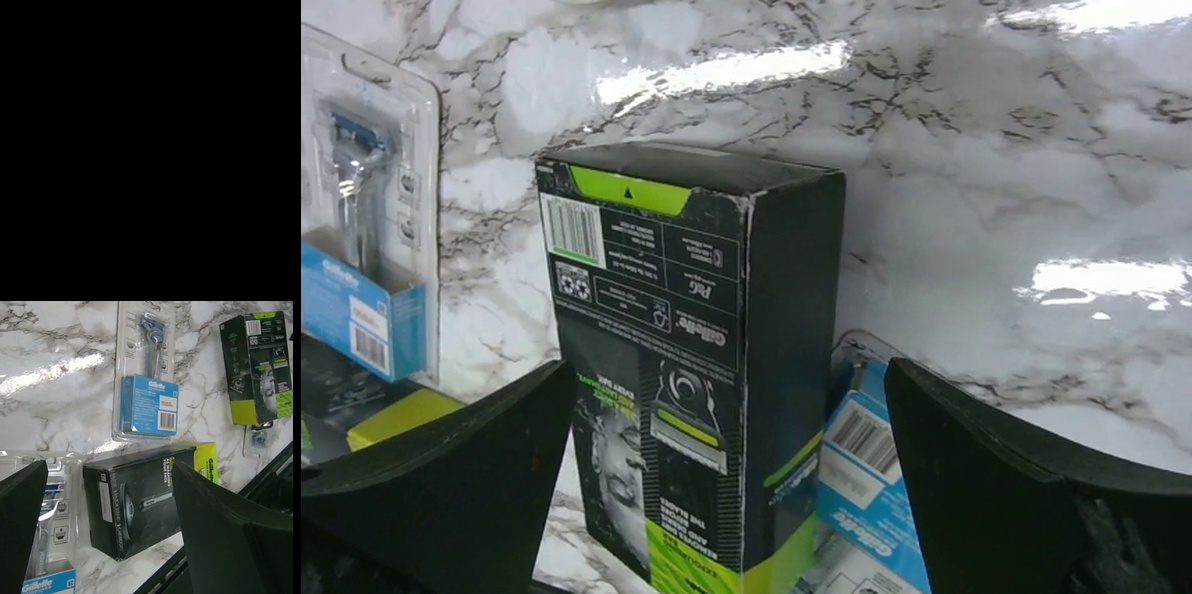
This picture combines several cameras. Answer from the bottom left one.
Question: How far should the end effector advance along its axis to be level with the flat box at (139,498) in centimetres?
Answer: Estimated 4.8 cm.

Question: Determine whether the flat box at (139,498) is positioned to the right of the gripper in the frame. Yes or no?
Answer: Yes

